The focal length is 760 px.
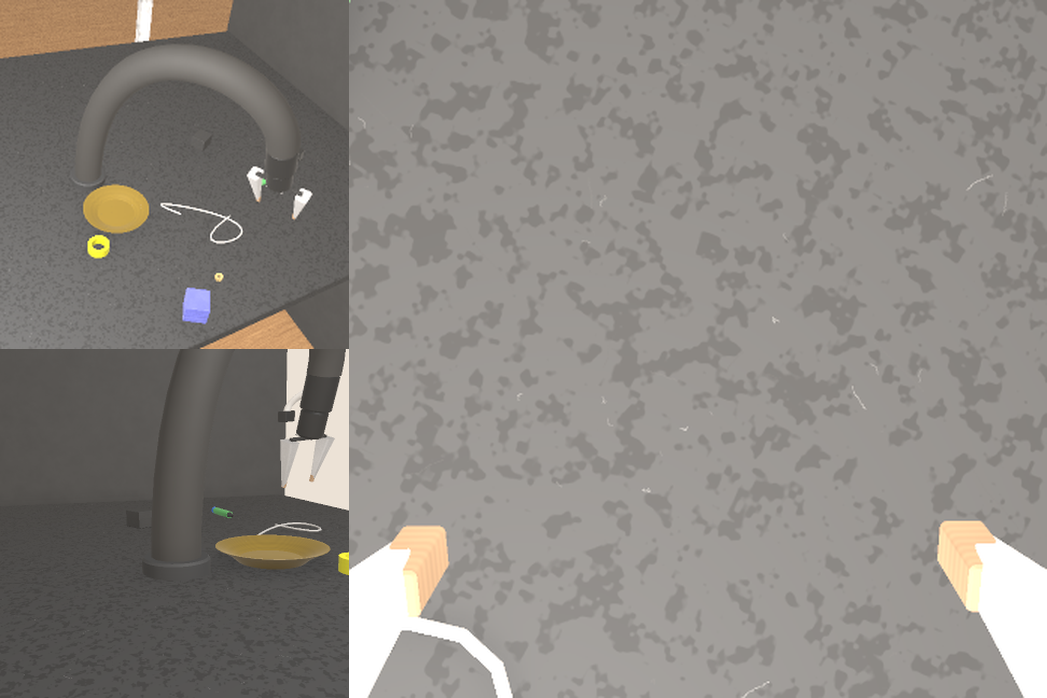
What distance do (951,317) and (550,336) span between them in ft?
0.376

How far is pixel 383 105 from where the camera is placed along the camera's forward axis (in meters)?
0.210

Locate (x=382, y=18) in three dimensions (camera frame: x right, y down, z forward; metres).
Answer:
(-0.087, -0.092, 0.211)

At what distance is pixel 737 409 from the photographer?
0.214m

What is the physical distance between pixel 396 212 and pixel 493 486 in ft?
0.262

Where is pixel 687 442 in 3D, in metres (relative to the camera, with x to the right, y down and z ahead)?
(-0.003, 0.026, 0.212)

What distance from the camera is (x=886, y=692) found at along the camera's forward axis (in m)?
0.213

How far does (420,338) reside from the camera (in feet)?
0.680

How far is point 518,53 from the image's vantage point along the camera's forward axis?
0.214 meters

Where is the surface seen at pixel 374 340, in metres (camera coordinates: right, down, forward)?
(-0.087, -0.002, 0.206)

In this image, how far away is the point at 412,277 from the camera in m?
0.208

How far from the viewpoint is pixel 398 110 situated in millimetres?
210

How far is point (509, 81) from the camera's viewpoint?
0.214 meters

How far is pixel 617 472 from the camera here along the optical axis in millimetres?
210

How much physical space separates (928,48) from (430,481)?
18.8 cm
